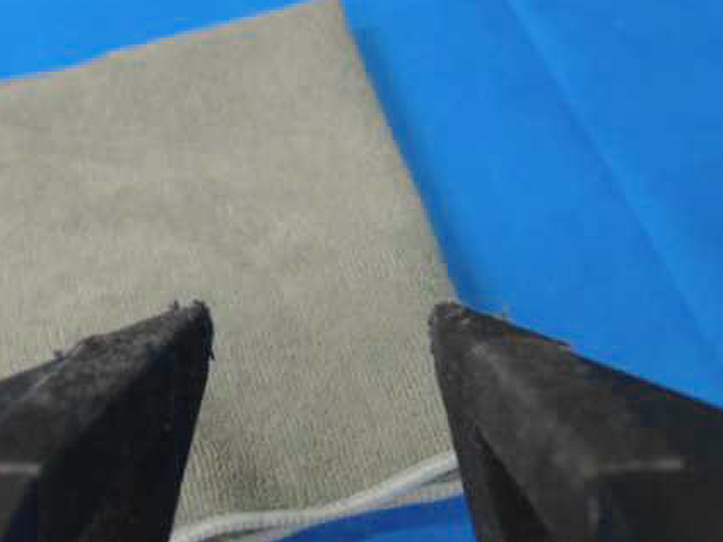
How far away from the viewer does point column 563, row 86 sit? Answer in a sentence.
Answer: From the viewpoint of this photo, point column 563, row 86 is 48 centimeters away.
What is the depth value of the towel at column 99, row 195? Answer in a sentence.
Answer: Measured from the camera, the towel at column 99, row 195 is 44 centimeters away.
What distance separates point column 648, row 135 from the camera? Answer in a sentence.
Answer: Looking through the camera, point column 648, row 135 is about 47 centimeters away.
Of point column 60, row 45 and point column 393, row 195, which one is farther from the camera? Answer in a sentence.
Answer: From the camera's viewpoint, the farther of point column 393, row 195 and point column 60, row 45 is point column 60, row 45.
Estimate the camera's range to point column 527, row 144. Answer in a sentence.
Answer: The z-distance from the camera to point column 527, row 144 is 46 centimeters.
